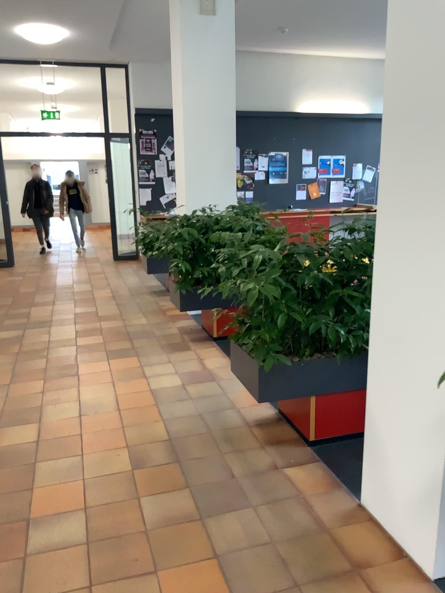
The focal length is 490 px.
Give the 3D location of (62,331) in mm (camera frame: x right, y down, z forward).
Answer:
(-1579, 410, 4910)

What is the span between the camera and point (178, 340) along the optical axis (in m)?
4.64

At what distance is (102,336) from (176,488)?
254 centimetres

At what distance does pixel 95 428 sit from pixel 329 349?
151 centimetres

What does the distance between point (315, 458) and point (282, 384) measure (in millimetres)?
448

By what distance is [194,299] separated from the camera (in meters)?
4.74

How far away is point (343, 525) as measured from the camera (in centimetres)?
218

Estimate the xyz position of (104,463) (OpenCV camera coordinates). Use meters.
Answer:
(-0.64, 0.94, 2.69)

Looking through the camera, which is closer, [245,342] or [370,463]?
[370,463]

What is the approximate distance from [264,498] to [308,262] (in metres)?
1.23

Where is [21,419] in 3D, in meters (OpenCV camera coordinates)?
(-1.31, 0.84, 3.21)

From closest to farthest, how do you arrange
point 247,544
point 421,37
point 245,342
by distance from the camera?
1. point 421,37
2. point 247,544
3. point 245,342

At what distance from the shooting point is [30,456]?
277 centimetres

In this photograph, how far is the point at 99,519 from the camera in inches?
88.6

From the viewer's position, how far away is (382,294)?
2.01 metres

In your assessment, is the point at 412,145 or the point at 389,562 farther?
the point at 389,562

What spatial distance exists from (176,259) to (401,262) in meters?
2.95

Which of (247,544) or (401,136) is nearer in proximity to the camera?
(401,136)

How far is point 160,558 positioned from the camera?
2016mm

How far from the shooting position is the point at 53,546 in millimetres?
2084

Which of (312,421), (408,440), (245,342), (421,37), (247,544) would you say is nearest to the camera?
(421,37)

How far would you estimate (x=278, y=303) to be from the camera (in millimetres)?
2568

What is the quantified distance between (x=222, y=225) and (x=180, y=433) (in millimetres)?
1310
